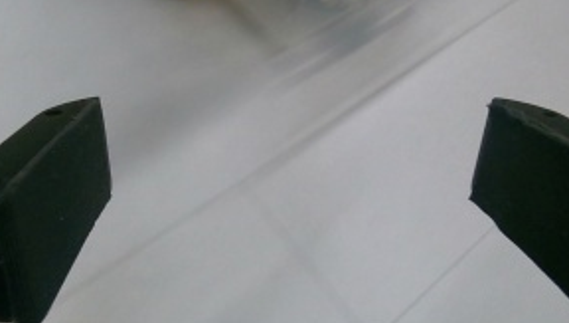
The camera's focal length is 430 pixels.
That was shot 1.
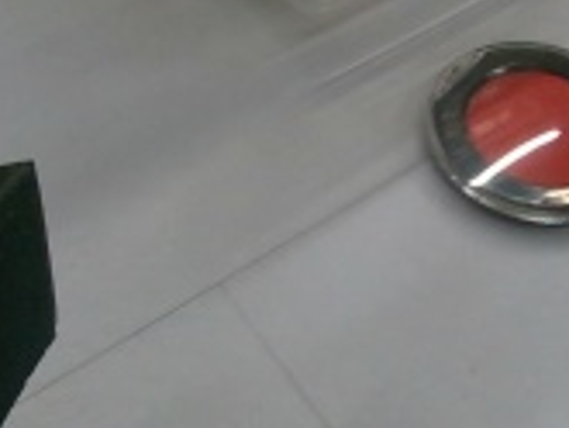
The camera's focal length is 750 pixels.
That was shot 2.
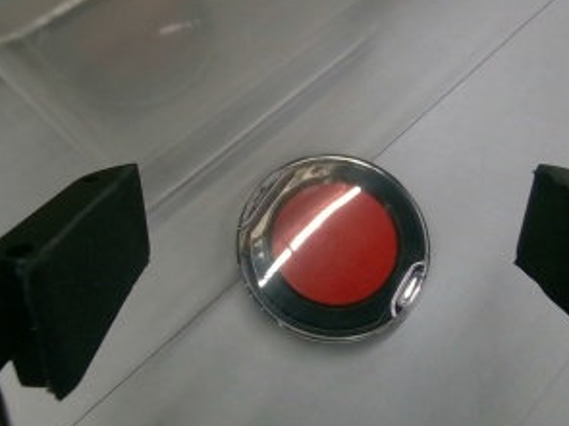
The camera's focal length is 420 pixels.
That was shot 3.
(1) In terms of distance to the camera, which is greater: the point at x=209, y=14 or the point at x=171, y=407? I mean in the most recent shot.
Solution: The point at x=209, y=14, by depth.
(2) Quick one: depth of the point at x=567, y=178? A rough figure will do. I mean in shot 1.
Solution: It's 76 millimetres away.
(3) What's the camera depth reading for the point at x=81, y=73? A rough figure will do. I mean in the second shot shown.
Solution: I'd estimate 225 millimetres.
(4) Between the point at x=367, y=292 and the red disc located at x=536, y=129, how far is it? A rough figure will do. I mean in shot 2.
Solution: I get 67 millimetres.
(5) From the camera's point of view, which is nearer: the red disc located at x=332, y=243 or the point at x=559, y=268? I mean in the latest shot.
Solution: The point at x=559, y=268 is nearer the lens.
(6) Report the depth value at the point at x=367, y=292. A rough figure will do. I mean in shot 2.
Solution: About 184 millimetres from the camera.
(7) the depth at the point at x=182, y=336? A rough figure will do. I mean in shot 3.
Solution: Roughly 129 millimetres from the viewpoint.
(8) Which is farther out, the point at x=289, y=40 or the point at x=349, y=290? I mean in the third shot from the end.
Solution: The point at x=289, y=40, it's more distant.
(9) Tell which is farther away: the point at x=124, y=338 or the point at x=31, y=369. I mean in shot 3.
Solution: It would be the point at x=124, y=338.
